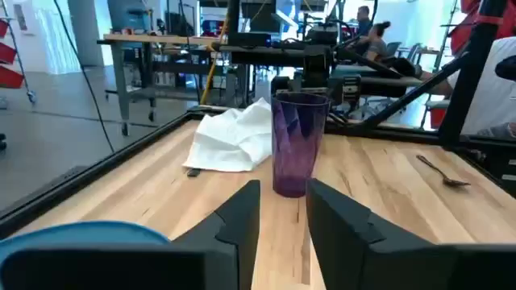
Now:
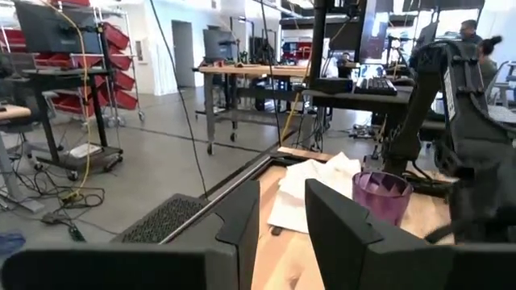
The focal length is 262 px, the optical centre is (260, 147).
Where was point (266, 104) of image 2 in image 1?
[187, 83]
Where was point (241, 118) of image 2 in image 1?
[159, 94]
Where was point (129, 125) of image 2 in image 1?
[14, 107]
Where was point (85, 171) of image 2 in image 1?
out of view
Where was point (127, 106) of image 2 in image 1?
[9, 84]
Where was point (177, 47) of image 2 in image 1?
[76, 17]
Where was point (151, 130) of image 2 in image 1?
[47, 112]
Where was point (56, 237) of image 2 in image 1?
out of view
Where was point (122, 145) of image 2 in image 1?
[3, 129]
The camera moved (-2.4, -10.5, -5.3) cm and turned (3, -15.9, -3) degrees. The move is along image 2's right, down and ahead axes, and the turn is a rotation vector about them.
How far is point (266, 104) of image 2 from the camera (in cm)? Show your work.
Match in image 1: (187, 83)
Lens distortion: small
Without the rotation = (187, 83) rotated by (-3, 15.9, 3) degrees = (265, 98)
Shift in y = 98 − 104 = -6 px, too small to triangulate
Estimated depth ≈ 377.5 cm
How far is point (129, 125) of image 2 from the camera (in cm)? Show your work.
Match in image 1: (14, 107)
Lens distortion: small
Without the rotation = (14, 107) rotated by (-3, 15.9, 3) degrees = (127, 118)
Shift in y = 118 − 125 = -7 px, too small to triangulate
Estimated depth ≈ 421.5 cm
